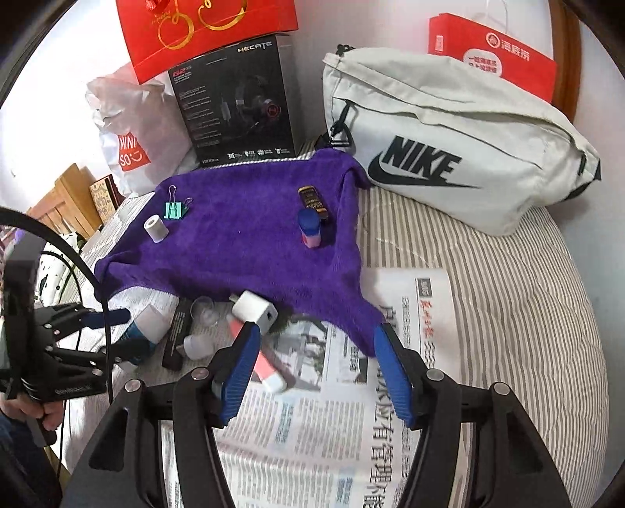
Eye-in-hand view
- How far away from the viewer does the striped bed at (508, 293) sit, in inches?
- About 7.8 inches.
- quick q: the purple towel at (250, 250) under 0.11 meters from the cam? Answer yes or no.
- No.
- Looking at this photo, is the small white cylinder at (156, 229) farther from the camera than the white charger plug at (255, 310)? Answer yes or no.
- Yes.
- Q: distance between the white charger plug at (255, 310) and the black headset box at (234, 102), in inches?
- About 13.8 inches.
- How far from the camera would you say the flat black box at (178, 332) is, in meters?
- About 0.201 meters.
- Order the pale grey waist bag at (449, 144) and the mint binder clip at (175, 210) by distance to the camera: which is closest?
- The pale grey waist bag.
